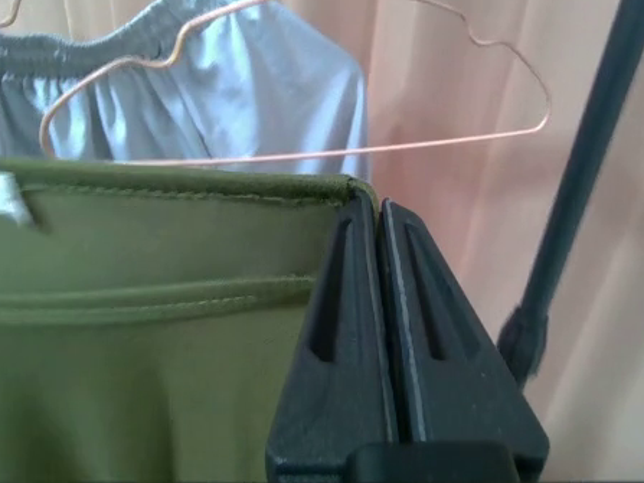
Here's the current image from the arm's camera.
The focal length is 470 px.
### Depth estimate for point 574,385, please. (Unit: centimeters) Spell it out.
sixty-five centimetres

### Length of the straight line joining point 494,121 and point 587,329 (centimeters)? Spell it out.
thirty centimetres

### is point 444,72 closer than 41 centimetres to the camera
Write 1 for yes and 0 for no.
0

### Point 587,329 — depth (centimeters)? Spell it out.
sixty centimetres

